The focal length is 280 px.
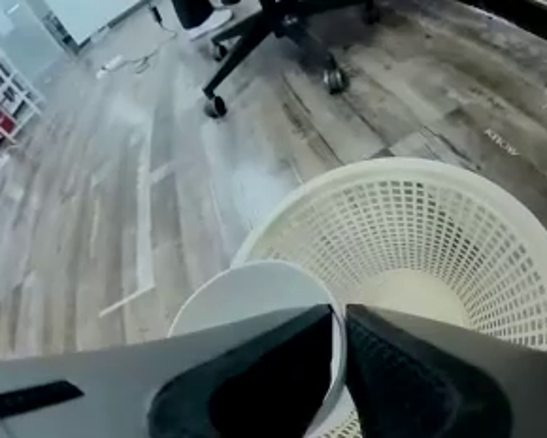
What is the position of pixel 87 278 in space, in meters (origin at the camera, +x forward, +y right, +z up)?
(0.781, -0.528, -0.178)

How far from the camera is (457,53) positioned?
0.566 m

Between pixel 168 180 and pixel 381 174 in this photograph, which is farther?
pixel 168 180

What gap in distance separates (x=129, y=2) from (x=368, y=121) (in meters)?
3.916

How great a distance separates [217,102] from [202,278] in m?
0.516

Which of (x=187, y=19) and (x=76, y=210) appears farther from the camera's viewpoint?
(x=187, y=19)

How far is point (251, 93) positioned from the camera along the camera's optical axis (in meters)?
0.851

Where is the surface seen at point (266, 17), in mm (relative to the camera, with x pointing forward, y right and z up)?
(750, -45, 610)

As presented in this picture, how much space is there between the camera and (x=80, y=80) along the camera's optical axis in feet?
7.050

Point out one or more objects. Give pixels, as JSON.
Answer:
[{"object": "cup", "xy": [238, 303]}, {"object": "bin", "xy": [459, 229]}]

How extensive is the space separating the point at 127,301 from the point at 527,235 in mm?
760

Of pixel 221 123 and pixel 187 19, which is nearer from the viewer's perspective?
pixel 221 123

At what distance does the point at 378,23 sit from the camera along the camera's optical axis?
2.537 ft

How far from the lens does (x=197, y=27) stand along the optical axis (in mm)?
1401

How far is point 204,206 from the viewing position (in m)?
0.696

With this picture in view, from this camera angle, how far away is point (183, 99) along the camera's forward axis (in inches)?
40.69

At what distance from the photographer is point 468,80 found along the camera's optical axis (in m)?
0.517

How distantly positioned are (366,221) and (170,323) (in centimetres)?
48.6
